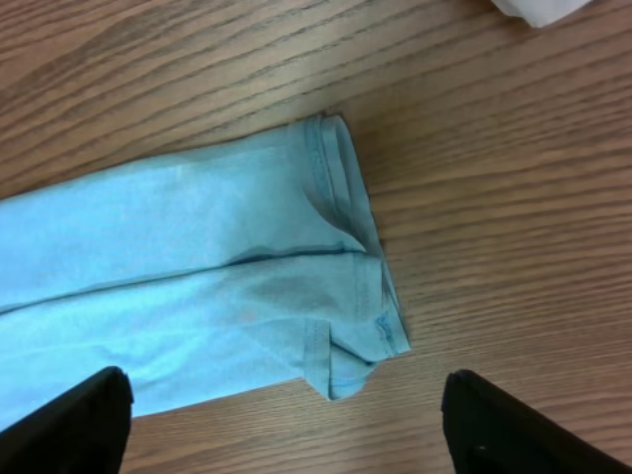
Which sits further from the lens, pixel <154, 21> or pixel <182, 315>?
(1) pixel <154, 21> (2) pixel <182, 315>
(2) pixel <182, 315>
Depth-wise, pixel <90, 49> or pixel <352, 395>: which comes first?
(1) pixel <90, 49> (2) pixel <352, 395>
(1) pixel <90, 49>
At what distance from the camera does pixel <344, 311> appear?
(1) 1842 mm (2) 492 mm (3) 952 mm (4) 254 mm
(4) 254 mm
